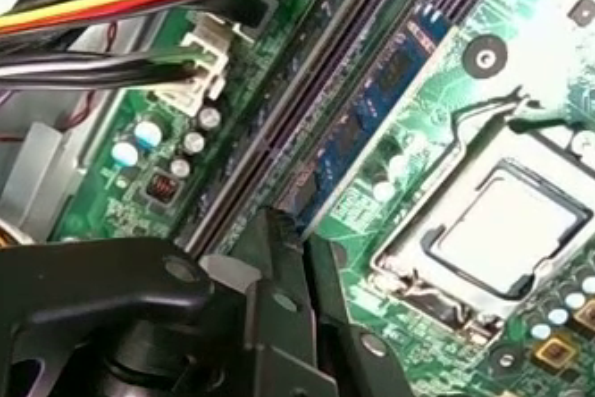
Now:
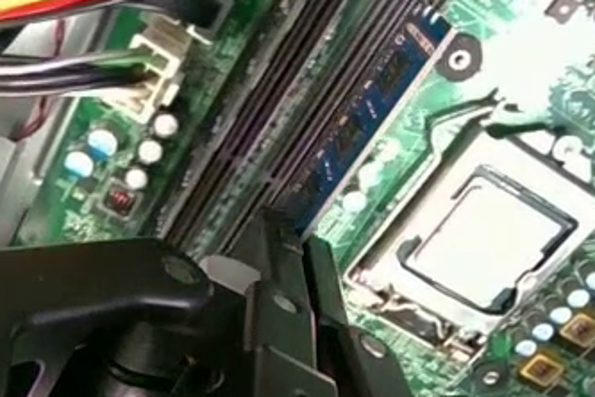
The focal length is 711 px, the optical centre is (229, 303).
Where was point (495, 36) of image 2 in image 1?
[519, 37]
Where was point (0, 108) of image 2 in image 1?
[47, 100]
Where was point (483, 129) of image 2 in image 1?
[506, 124]
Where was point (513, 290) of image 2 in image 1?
[531, 277]
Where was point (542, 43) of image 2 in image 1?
[564, 44]
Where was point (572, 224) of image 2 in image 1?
[588, 214]
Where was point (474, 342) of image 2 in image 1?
[492, 326]
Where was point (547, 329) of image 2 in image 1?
[562, 314]
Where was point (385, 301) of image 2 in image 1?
[408, 286]
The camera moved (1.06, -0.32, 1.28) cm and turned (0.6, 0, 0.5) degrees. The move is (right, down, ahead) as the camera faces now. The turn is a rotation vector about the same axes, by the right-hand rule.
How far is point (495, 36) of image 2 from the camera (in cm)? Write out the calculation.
Same point in image 1: (519, 37)
Lens distortion: small
Without the rotation = (519, 37) rotated by (-0.6, 0, -0.5) degrees = (516, 43)
Disparity in x = 516 - 495 = 21 px
Pixels from centre = 516 - 229 = 287 px
Depth = (focal length * move right - pixels from centre * move ahead) / disparity = (711 * 1.06 - 287 * 1.28) / 21 = (753.66 - 367.36) / 21 = 386.3 / 21 = 18.4 cm
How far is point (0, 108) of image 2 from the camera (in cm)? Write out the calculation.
Same point in image 1: (47, 100)
Lens distortion: small
Without the rotation = (47, 100) rotated by (-0.6, 0, -0.5) degrees = (46, 110)
Disparity in x = 46 - 0 = 46 px
Pixels from centre = 46 - 229 = -183 px
Depth = (focal length * move right - pixels from centre * move ahead) / disparity = (711 * 1.06 - (-183) * 1.28) / 46 = (753.66 - (-234.24)) / 46 = 987.9 / 46 = 21.5 cm
